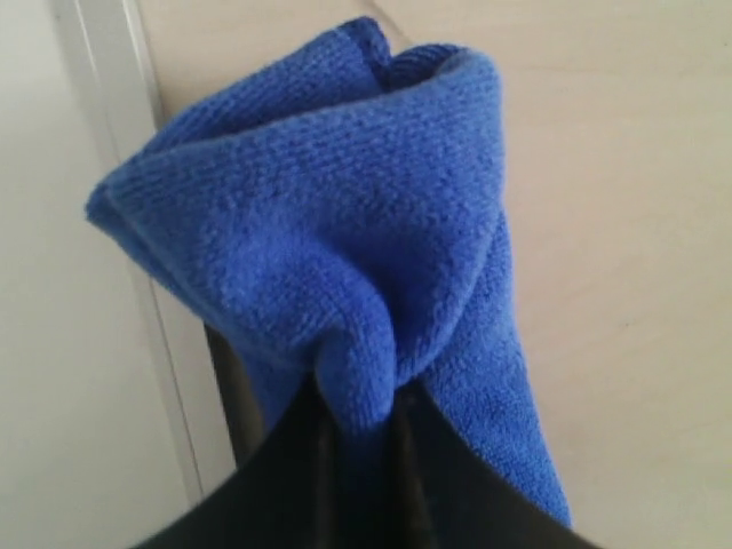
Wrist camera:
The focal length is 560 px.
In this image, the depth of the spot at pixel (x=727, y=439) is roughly 15.0 centimetres.
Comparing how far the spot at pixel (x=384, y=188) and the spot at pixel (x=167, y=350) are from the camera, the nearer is the spot at pixel (x=384, y=188).
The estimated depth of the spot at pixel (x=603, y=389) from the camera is 14.6 centimetres.
